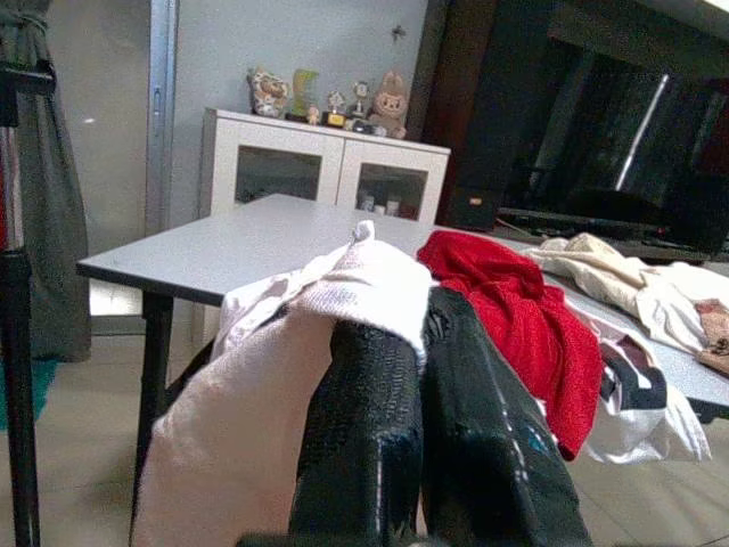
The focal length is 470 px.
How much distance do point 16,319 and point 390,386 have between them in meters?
0.575

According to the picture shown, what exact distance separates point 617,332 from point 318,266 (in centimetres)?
36.9

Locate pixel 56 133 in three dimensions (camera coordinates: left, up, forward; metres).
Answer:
(0.926, 0.422, 1.361)

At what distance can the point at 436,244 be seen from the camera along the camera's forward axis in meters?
0.679

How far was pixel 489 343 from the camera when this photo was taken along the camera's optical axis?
7.3cm

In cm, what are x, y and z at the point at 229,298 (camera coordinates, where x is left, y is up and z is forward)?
(15.4, -2.4, 51.1)

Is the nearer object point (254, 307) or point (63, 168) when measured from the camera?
point (254, 307)

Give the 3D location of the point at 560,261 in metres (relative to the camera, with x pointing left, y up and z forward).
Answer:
(-0.360, 0.027, 0.867)

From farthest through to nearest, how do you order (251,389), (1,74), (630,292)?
(630,292), (1,74), (251,389)

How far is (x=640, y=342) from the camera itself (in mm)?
513

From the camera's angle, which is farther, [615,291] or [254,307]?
[615,291]

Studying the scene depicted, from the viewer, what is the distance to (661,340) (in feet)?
2.100

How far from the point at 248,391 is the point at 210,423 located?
1.7cm

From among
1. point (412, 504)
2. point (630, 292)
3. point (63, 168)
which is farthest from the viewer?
point (63, 168)

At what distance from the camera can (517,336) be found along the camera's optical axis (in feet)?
1.562

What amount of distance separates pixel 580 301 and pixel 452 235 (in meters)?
0.264

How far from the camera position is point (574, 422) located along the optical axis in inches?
17.17

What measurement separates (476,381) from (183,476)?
0.089 m

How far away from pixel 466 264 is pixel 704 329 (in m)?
0.337

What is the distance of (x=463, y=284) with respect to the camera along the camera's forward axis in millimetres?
613

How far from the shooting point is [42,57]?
1287 mm

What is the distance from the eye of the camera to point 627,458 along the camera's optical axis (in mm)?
495
